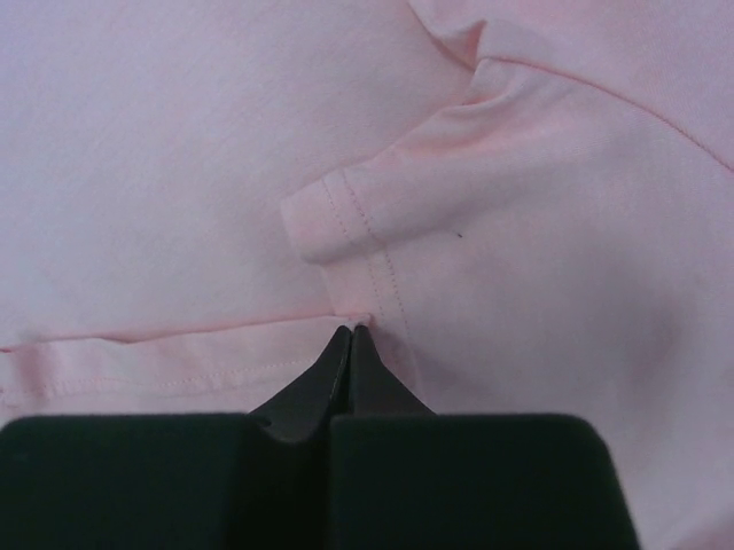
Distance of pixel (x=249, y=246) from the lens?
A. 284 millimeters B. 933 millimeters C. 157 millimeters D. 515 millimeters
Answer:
C
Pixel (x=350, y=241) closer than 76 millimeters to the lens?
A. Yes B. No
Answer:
B
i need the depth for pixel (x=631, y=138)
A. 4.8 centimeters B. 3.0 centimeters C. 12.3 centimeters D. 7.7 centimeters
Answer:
C
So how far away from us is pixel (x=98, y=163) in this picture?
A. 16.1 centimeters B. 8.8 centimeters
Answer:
A
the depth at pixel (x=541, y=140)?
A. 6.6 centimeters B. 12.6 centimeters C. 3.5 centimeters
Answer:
B
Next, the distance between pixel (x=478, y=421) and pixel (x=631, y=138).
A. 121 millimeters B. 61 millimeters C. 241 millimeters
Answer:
A
